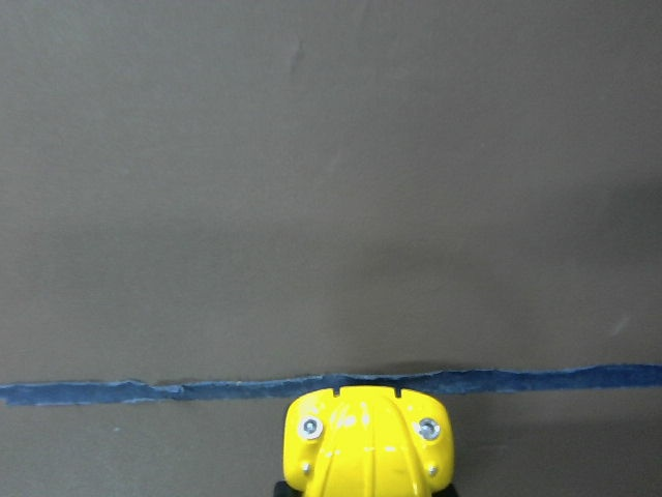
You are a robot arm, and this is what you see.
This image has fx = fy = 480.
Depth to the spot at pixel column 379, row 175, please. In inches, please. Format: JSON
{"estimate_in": 5.7}

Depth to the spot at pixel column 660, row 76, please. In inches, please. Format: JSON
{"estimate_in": 5.2}

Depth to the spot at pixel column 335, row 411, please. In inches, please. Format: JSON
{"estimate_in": 5.4}

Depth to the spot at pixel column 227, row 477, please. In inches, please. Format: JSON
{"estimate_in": 7.4}

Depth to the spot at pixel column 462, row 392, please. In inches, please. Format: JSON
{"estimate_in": 6.7}

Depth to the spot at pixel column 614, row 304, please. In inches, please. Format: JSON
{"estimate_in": 6.2}

